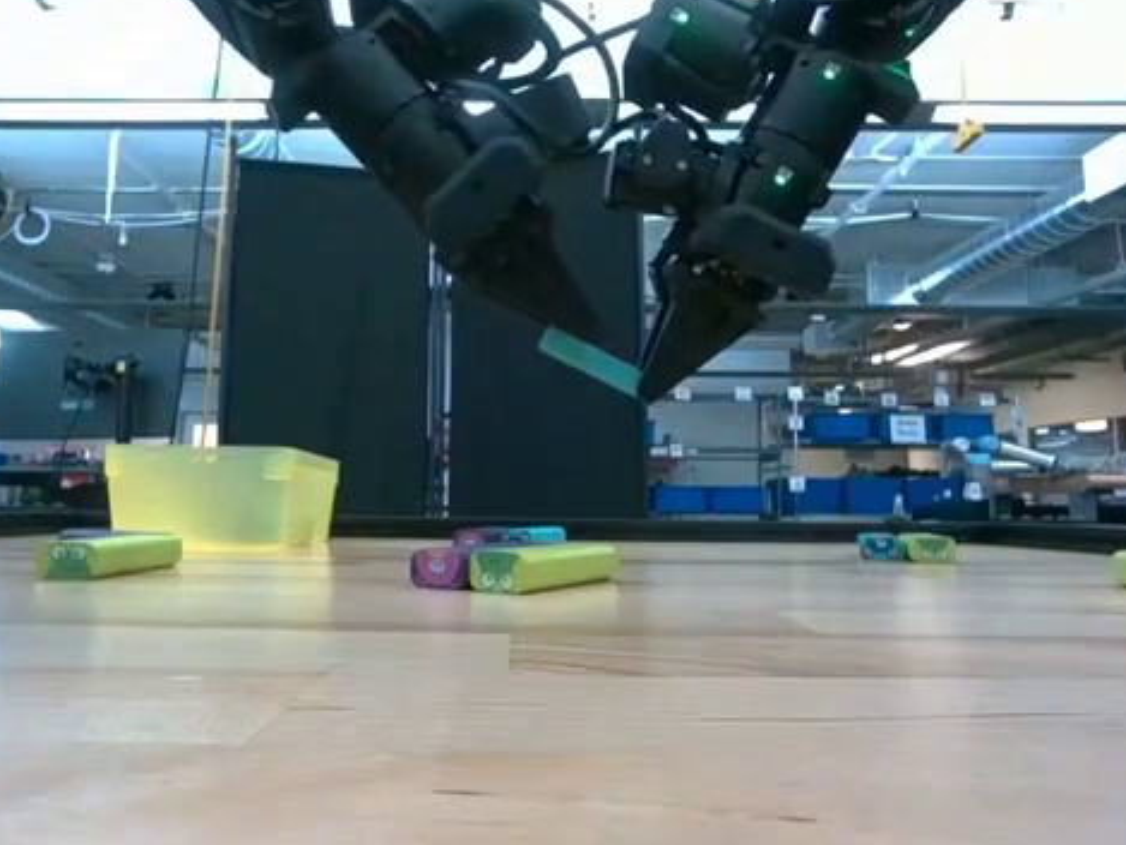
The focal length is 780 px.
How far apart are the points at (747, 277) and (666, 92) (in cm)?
13.0
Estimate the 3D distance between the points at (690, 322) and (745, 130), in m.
0.110
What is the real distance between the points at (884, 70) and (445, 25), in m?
0.232
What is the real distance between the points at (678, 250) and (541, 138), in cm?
11.3
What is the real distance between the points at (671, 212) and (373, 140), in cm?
17.2
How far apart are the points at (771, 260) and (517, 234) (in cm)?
12.0
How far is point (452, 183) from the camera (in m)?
0.349
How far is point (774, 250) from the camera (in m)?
0.353
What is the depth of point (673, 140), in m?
0.397
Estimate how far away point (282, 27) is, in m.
0.409
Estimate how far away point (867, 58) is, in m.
0.408
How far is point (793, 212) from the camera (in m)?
0.419
